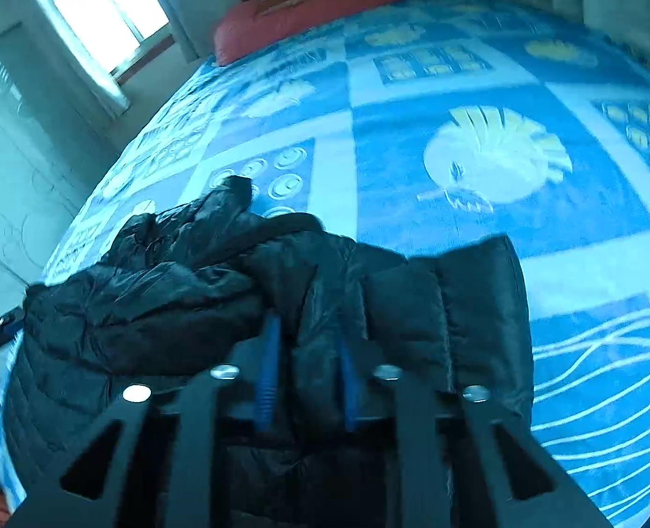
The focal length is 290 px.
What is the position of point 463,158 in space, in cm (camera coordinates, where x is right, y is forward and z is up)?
(11.3, 20.3, 8.3)

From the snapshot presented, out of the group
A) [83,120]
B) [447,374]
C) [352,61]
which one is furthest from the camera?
[83,120]

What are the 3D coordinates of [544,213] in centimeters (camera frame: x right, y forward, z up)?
(15.0, 15.3, 3.1)

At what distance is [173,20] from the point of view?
0.947 meters

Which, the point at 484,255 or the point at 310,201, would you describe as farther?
the point at 310,201

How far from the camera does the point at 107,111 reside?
140.2 centimetres

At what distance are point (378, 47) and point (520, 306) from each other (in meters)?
0.507

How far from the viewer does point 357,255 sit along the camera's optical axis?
167mm

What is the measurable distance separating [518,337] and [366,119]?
0.856 feet

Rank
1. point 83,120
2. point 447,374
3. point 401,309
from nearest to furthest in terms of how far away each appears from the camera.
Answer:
point 447,374, point 401,309, point 83,120

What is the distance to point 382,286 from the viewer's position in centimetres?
14.1

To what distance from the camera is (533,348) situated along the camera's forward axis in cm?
12.1

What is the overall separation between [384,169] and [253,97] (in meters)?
0.384

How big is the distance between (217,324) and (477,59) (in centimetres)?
43.1

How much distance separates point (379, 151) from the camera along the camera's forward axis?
24.6cm

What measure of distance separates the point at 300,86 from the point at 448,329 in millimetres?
444

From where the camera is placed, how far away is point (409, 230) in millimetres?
192

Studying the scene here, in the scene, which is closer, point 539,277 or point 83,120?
point 539,277

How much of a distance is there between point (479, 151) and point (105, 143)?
2.573 m

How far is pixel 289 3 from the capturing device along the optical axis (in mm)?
747

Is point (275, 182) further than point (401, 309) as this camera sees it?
Yes

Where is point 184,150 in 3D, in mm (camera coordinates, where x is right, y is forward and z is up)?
(-252, 450, 205)

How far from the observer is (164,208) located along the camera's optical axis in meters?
0.348
